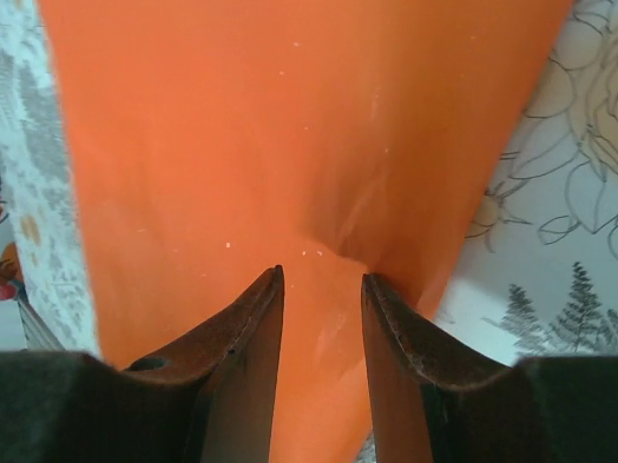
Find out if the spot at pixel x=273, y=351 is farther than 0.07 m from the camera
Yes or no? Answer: yes
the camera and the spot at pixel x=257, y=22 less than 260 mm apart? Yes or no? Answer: yes
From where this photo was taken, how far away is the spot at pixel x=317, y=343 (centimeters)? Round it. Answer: 19
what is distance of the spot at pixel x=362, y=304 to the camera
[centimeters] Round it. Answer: 15
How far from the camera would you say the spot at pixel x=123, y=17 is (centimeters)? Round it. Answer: 24
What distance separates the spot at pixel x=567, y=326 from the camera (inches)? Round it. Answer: 5
